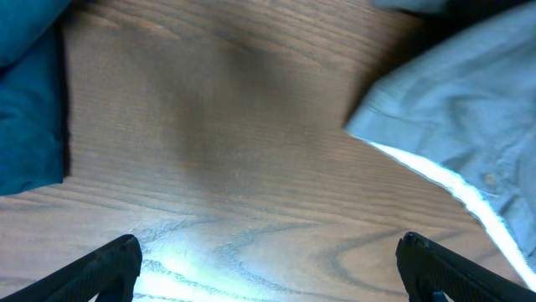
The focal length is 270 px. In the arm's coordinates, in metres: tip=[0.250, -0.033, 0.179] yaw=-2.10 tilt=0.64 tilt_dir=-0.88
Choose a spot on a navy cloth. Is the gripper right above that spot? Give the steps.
Navy cloth: at (30, 91)
Where the gripper would land: (222, 209)
Error right in the picture: about -0.160 m
Error up in the picture: about 0.097 m
Picture right, in the arm's axes = (cos(yaw), sin(yaw)) = (cos(-2.10), sin(-2.10)) = (-0.505, -0.863)
Picture up, in the arm's axes = (-sin(yaw), cos(yaw)) = (0.863, -0.505)
Move = error right * picture right + error up * picture up = -0.160 * (-0.505, -0.863) + 0.097 * (0.863, -0.505) = (0.165, 0.089) m
New position = tip + move = (0.250, -0.033) + (0.165, 0.089) = (0.415, 0.056) m
Distance to move = sqrt(0.165^2 + 0.089^2) = 0.187 m
Lined up (within 0.02 m)? 0.187 >= 0.02, so no
